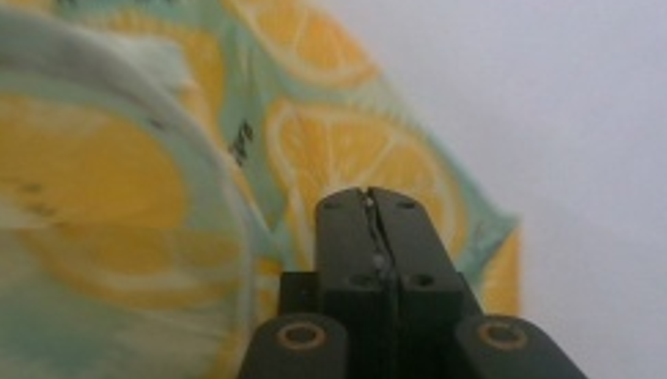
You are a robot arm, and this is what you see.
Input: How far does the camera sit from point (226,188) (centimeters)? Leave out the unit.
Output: 12.0
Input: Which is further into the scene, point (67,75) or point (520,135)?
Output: point (520,135)
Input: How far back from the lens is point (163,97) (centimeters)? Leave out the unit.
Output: 12.6
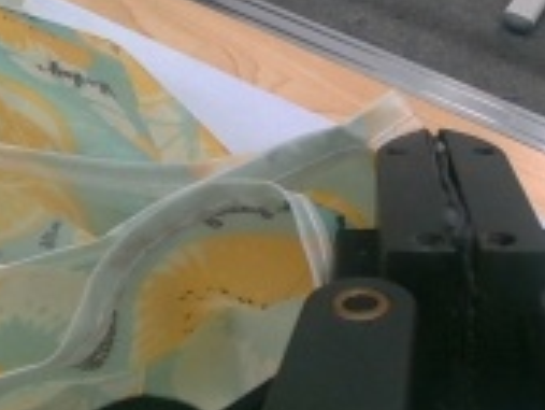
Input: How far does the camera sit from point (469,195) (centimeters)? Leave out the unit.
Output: 9.2
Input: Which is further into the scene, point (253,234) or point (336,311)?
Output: point (253,234)
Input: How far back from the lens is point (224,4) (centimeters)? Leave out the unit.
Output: 146.1
